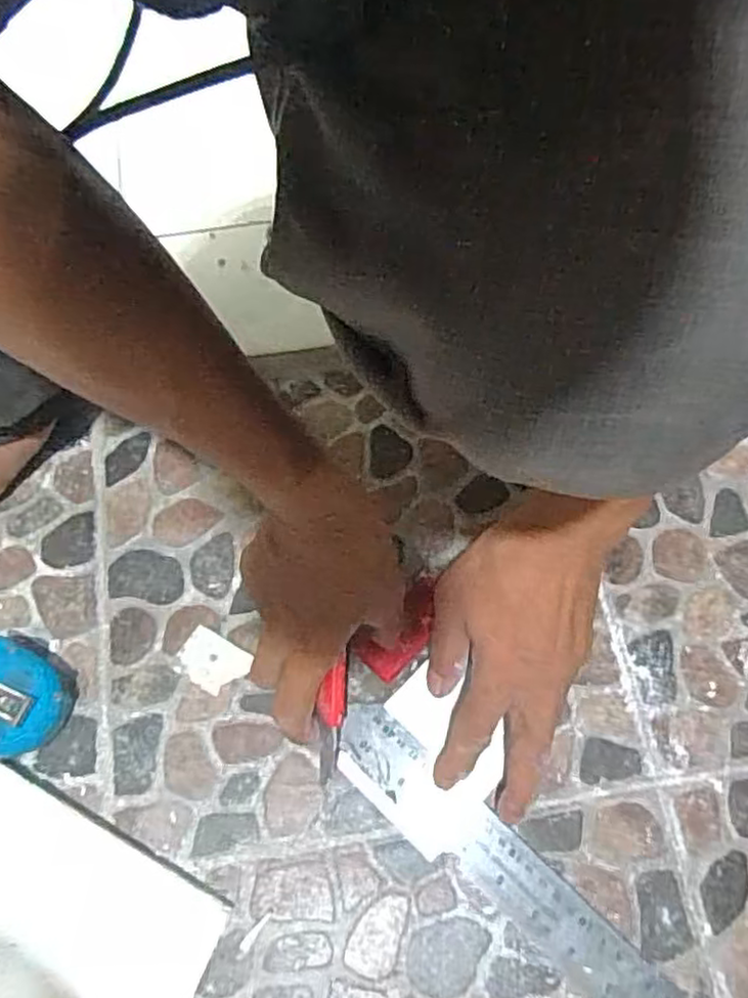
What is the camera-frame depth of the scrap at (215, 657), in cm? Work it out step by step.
Edge pixels: (185, 641), (244, 677)
Actual size across the view: about 4.5 cm
Size in pixels = sqrt((244 - 185)^2 + (677 - 641)^2) = 69 px
Focal length: about 700 px
Distance = focal length * actual size / size in pixels = 700 * 4.5 / 69 = 45.7 cm
